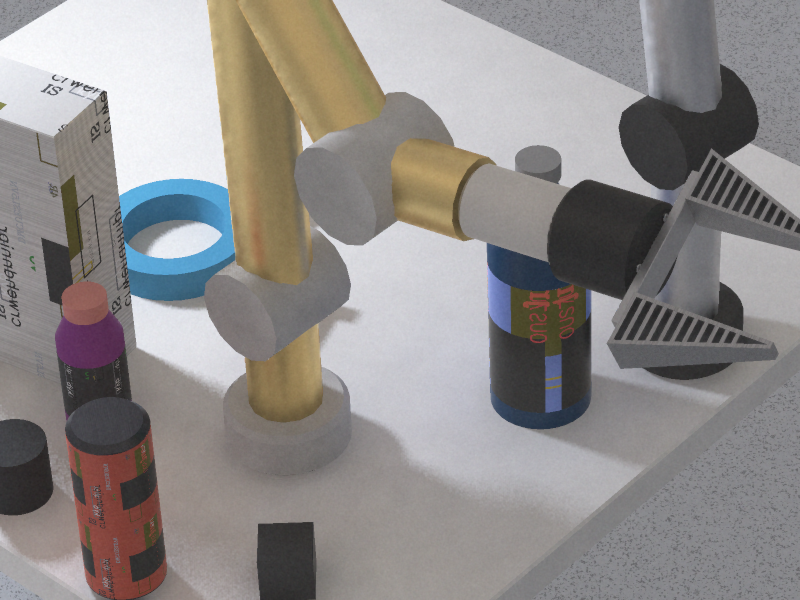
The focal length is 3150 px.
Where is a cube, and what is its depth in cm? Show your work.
Location: (286, 561)
Edges: (257, 561), (315, 561)
Apparent size = 315 − 257 = 58 px
True size ≈ 3.7 cm
Depth = focal length × true size / apparent size = 3150 × 3.7 / 58 = 200.9 cm
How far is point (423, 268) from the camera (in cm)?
227.4
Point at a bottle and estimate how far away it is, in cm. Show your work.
Location: (537, 328)
Edges: (489, 336), (591, 336)
Apparent size = 591 − 489 = 102 px
True size ≈ 6.8 cm
Depth = focal length × true size / apparent size = 3150 × 6.8 / 102 = 210.0 cm
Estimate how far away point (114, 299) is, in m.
2.170
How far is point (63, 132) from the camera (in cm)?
204.7
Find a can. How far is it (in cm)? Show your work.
Location: (116, 498)
Edges: (75, 503), (158, 493)
Apparent size = √((158 − 75)² + (503 − 493)²) = 84 px
True size ≈ 5.3 cm
Depth = focal length × true size / apparent size = 3150 × 5.3 / 84 = 198.8 cm
